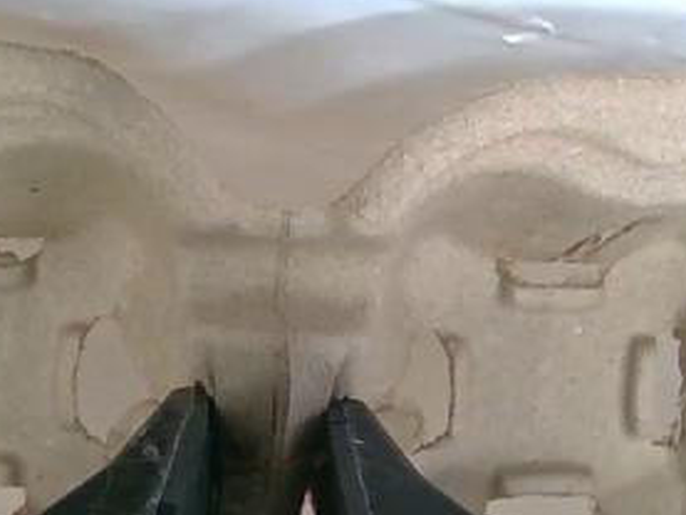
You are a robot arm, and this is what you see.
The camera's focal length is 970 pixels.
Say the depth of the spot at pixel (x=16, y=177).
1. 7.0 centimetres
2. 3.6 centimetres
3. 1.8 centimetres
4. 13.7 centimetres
4.
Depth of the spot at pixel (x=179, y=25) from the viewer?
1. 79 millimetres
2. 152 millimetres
2.
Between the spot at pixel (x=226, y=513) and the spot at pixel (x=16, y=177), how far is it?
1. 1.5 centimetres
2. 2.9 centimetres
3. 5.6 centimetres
3.
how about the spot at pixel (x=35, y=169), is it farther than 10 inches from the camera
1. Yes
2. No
2.
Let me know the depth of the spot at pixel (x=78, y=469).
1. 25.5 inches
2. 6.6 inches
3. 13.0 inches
2.
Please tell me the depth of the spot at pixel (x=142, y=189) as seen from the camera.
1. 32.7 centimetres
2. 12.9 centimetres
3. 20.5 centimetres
2.
